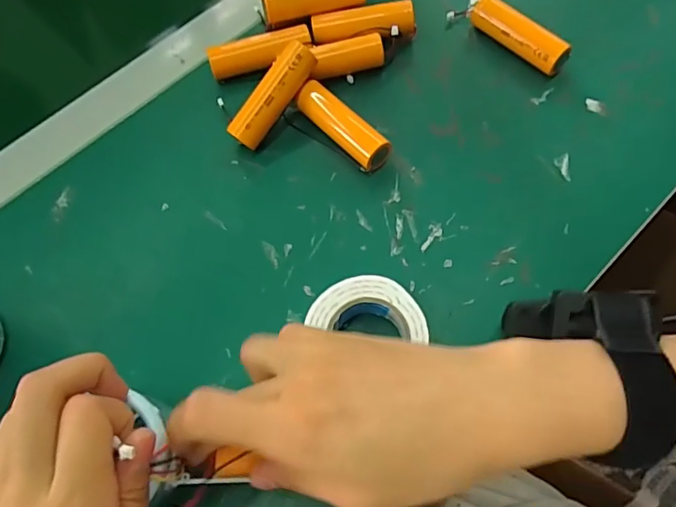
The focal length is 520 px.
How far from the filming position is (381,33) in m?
0.354

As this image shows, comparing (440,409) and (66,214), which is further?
(66,214)

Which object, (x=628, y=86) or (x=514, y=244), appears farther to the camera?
(x=628, y=86)

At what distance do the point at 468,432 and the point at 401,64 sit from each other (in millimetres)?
278

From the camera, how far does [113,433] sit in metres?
0.192

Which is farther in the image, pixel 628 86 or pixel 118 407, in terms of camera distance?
pixel 628 86

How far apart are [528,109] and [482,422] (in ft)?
0.790

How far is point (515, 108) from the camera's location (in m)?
0.348

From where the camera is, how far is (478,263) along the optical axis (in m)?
0.302

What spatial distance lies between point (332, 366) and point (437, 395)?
42 mm

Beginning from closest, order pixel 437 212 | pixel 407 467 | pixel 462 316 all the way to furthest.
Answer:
pixel 407 467 → pixel 462 316 → pixel 437 212

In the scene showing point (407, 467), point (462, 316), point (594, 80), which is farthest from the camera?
point (594, 80)

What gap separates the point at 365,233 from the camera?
315mm

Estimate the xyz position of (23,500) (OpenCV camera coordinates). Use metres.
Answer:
(-0.107, 0.085, 0.176)

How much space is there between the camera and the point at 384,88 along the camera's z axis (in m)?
0.363

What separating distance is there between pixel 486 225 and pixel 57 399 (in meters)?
0.239

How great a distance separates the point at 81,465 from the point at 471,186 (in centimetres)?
25.4

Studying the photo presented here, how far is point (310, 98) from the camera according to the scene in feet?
1.124

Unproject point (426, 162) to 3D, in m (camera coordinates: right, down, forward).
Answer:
(0.057, -0.058, 0.332)

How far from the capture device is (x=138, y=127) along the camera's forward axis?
0.361 meters

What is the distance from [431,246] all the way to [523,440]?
148 millimetres

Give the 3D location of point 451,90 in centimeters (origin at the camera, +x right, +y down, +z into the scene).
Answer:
(7.9, -11.3, 36.1)

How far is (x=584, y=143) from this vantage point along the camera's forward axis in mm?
332
